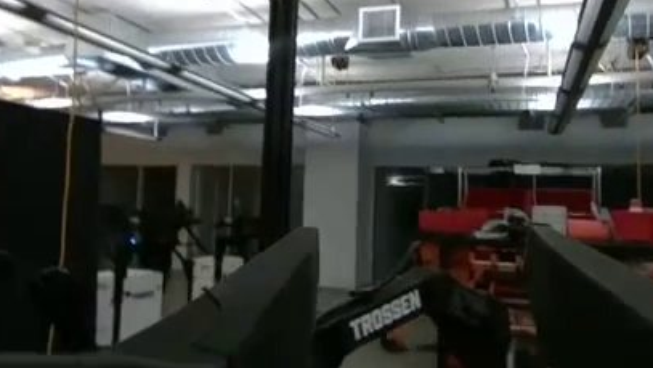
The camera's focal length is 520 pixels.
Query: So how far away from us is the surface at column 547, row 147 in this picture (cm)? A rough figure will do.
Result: 517
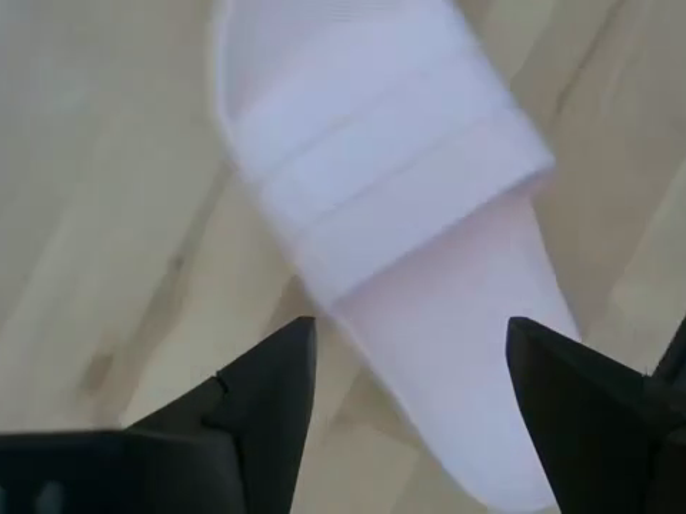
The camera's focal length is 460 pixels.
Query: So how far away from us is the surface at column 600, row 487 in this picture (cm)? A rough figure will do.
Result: 7
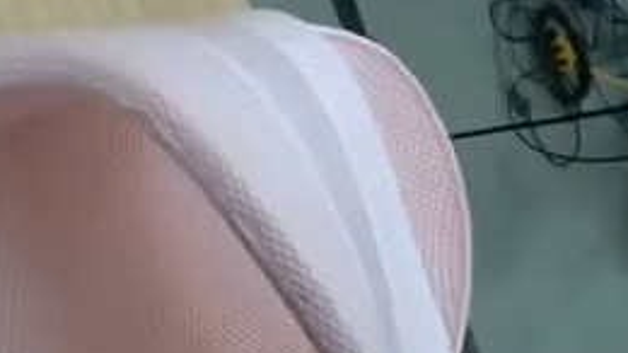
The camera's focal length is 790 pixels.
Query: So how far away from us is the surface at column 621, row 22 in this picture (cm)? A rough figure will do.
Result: 243
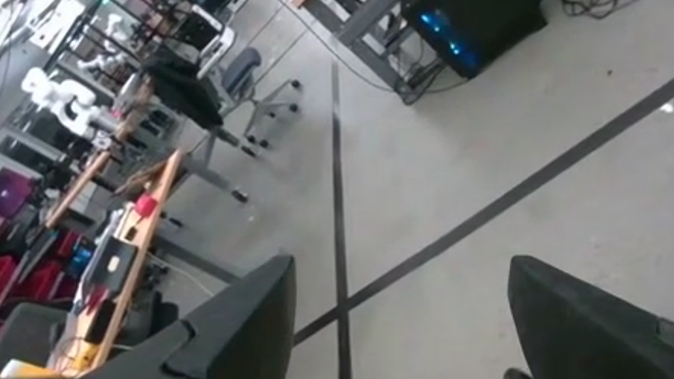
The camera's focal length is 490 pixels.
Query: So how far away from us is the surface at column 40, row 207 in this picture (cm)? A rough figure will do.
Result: 410
